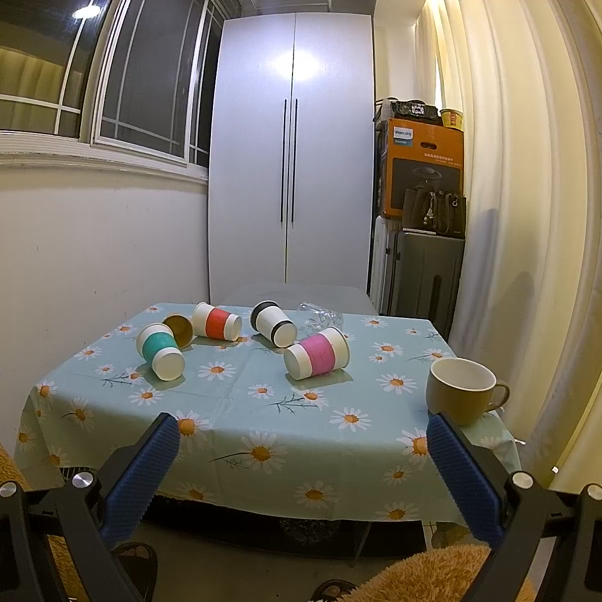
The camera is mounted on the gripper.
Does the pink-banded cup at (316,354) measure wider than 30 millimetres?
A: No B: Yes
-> B
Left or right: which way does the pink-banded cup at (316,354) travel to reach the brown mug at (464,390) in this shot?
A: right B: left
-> A
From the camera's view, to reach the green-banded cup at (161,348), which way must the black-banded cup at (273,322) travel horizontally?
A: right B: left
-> B
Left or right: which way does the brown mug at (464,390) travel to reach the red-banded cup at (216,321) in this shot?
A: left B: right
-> A
